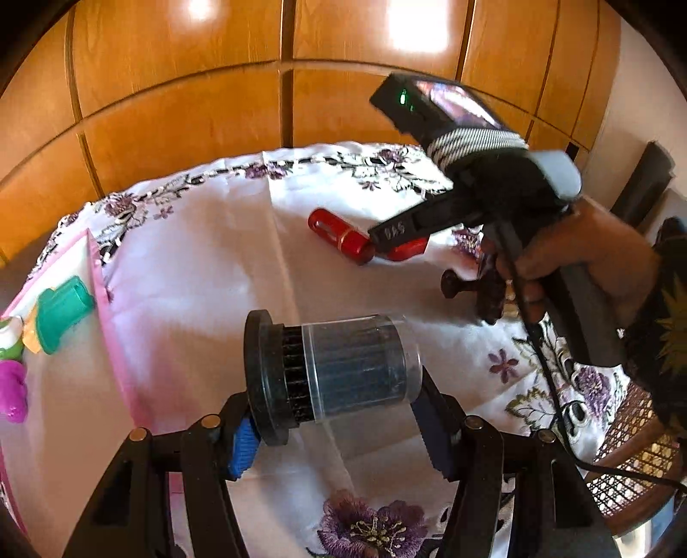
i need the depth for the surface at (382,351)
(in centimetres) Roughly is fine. 9 cm or so.
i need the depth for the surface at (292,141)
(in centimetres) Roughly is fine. 43 cm or so.
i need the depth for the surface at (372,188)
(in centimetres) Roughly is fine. 31 cm or so.
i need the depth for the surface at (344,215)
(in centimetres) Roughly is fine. 27 cm or so.
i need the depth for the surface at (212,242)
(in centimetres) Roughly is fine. 22 cm or so.
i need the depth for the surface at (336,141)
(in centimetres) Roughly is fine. 46 cm or so.
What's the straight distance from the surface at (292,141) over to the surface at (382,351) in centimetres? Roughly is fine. About 47 cm.
